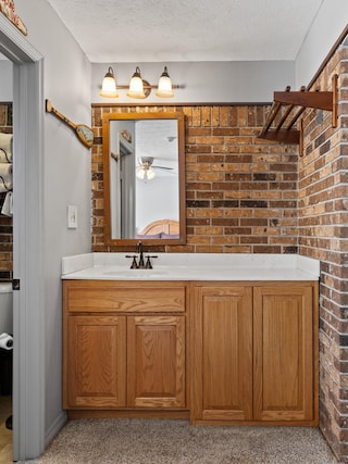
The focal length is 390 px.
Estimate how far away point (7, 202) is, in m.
2.648
